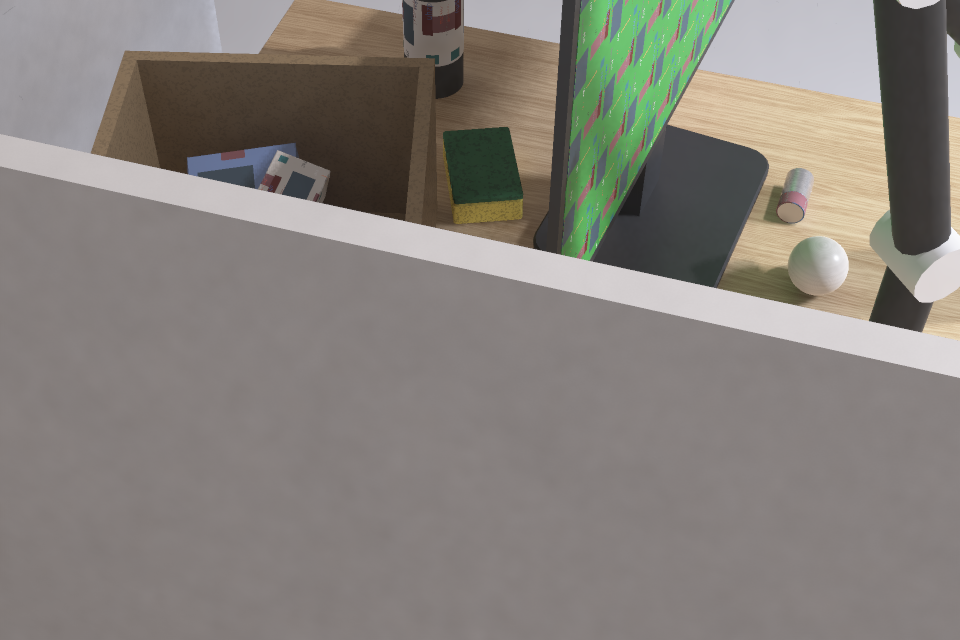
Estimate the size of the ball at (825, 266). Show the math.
Physical size: about 5.0 cm
Opposite edges: (788, 266), (848, 266)
Size in pixels = 848 - 788 = 60 px
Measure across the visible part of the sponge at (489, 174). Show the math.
Physical size: about 6.6 cm
Opposite edges: (447, 177), (518, 172)
Size in pixels = sqrt((518 - 447)^2 + (177 - 172)^2) = 71 px
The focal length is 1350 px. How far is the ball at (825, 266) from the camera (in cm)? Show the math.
Depth = focal length * physical size / size in pixels = 1350 * 5.0 / 60 = 112.5 cm
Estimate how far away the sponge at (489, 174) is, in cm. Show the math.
Depth = focal length * physical size / size in pixels = 1350 * 6.6 / 71 = 125.5 cm
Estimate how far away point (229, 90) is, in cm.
114.8
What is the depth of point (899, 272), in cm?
100.2
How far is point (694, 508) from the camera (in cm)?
64.3
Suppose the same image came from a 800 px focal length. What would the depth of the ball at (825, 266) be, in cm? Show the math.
Depth = focal length * physical size / size in pixels = 800 * 5.0 / 60 = 66.7 cm
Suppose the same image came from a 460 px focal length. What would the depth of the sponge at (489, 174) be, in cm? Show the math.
Depth = focal length * physical size / size in pixels = 460 * 6.6 / 71 = 42.8 cm
